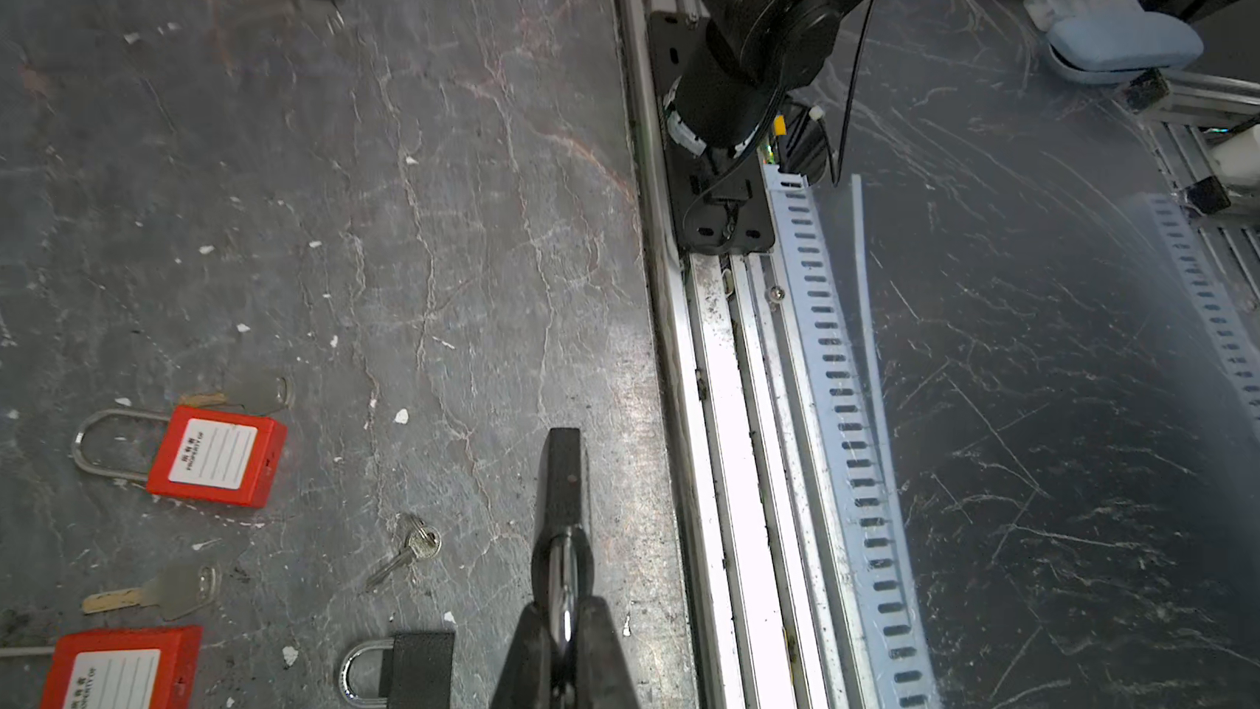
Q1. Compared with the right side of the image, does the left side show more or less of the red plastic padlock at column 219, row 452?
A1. more

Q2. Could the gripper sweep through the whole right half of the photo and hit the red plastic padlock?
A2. no

